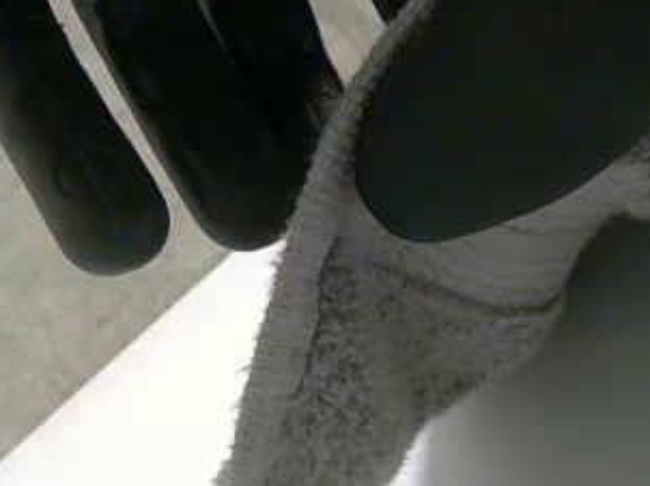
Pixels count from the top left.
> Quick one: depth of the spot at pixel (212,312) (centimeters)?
60.8 centimeters
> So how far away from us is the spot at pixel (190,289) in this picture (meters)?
0.693 meters
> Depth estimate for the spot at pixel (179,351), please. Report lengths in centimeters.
58.4 centimeters
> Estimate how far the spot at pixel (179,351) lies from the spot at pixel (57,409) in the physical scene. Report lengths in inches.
6.2 inches
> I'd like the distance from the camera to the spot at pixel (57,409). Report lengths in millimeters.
675 millimeters
